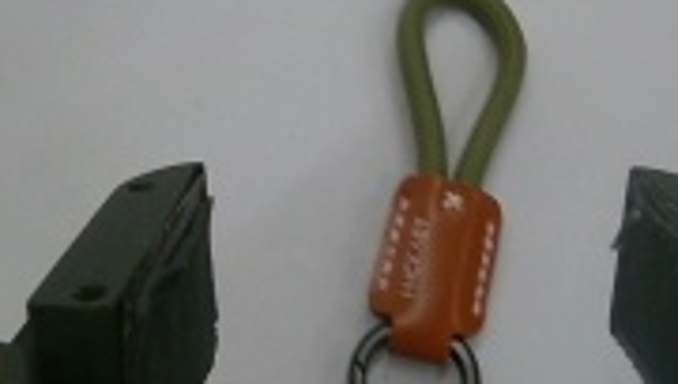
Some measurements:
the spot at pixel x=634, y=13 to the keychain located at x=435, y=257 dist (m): 0.102
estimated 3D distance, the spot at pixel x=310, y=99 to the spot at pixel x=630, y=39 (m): 0.091
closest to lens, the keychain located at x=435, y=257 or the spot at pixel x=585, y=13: keychain located at x=435, y=257
